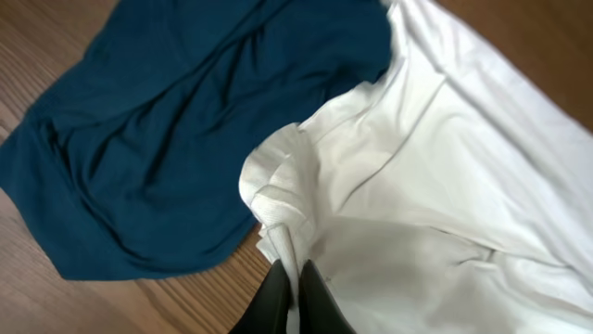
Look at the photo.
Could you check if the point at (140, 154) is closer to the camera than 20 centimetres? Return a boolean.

False

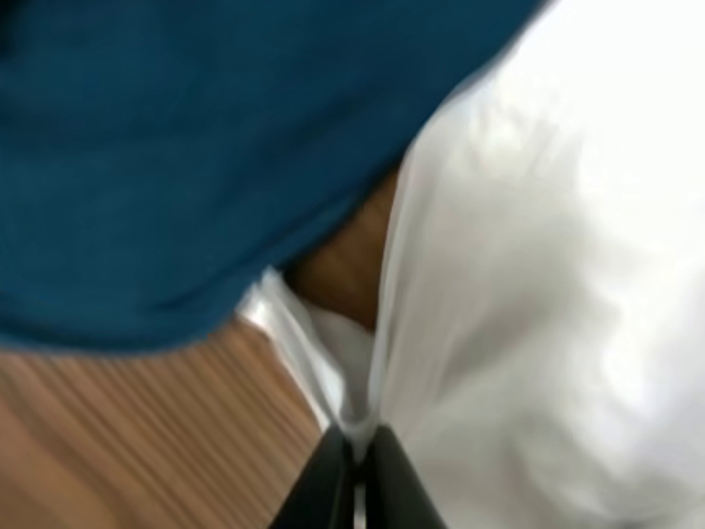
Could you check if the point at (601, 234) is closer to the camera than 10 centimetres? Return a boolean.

False

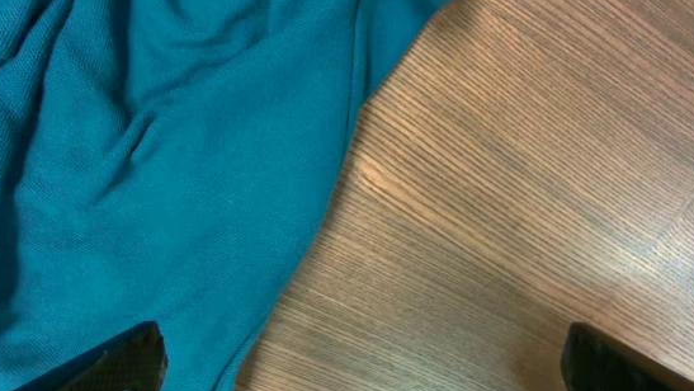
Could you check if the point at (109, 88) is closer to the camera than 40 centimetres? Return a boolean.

True

